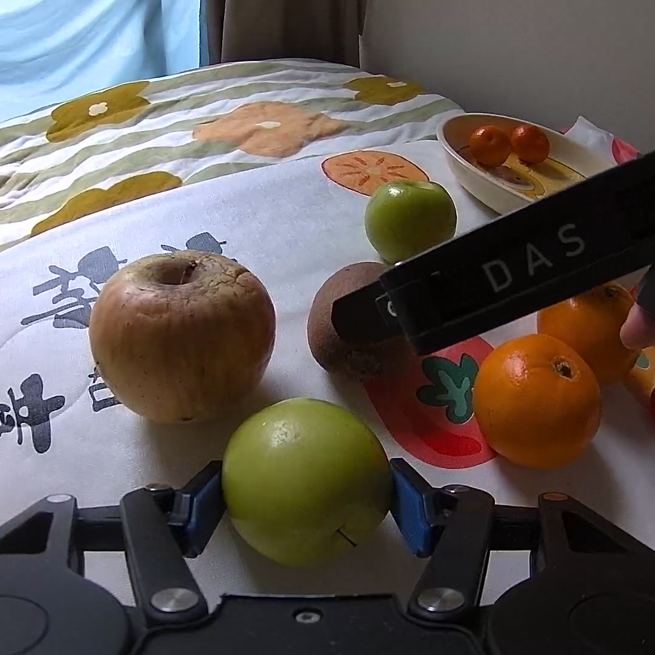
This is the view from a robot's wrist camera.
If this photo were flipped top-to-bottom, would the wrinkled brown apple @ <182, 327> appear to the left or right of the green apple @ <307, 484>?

Left.

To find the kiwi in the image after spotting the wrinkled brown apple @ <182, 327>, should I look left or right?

Right.

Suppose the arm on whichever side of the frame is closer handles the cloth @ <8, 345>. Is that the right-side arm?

No.

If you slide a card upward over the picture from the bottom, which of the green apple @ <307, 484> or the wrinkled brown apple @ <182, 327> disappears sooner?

The green apple.

